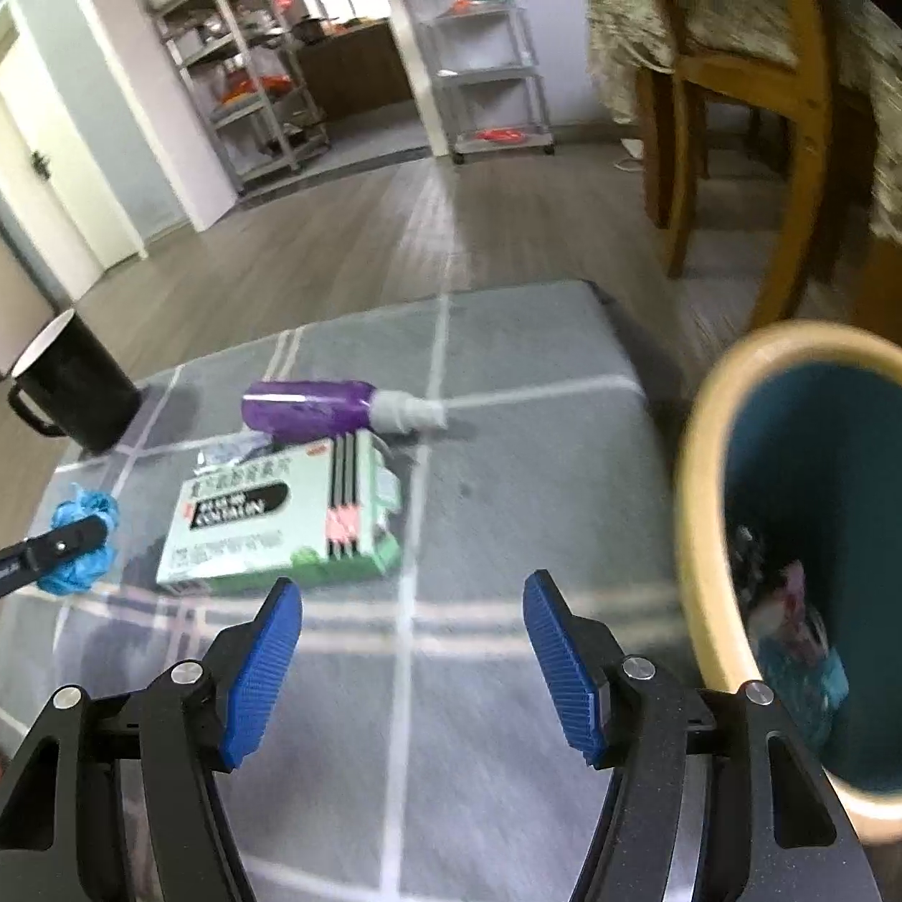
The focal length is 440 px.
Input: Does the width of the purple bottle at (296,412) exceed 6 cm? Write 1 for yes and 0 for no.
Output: 0
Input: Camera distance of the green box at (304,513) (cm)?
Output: Its depth is about 20.5 cm.
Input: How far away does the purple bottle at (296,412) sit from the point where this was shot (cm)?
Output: 24.1 cm, roughly.
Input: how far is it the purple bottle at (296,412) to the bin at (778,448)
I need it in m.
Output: Around 0.301 m.
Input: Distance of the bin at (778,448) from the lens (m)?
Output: Its depth is about 0.213 m.
